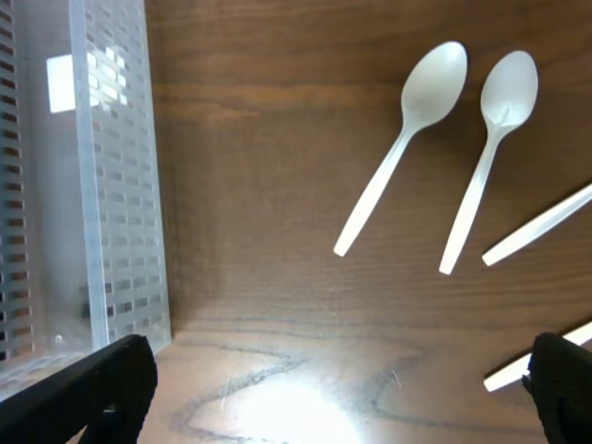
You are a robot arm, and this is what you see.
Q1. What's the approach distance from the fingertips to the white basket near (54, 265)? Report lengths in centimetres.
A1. 18.7 cm

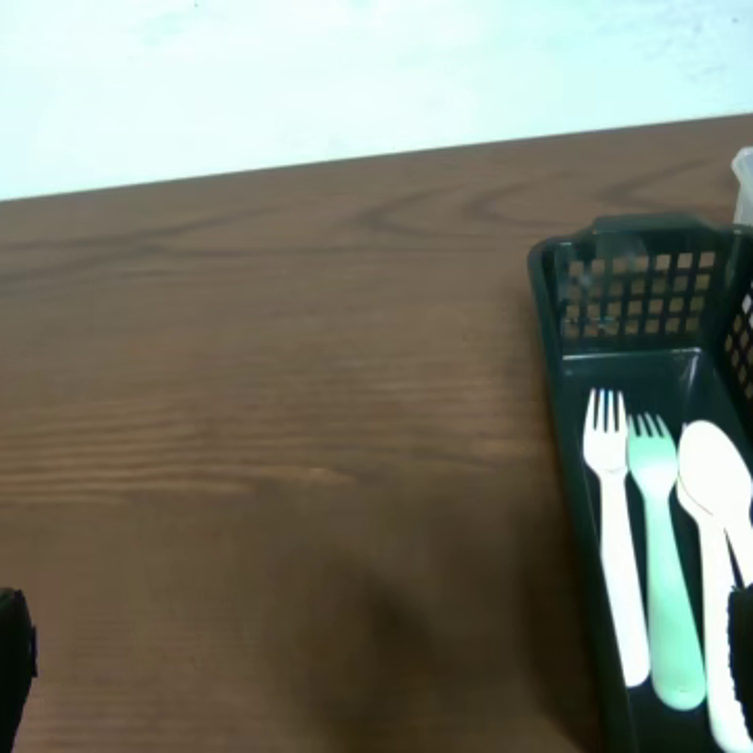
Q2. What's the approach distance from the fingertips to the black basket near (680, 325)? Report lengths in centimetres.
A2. 30.9 cm

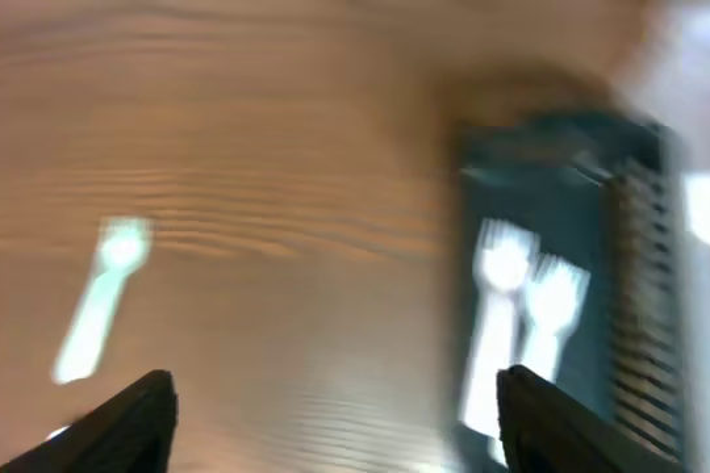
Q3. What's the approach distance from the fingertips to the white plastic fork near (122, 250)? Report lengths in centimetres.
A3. 28.1 cm

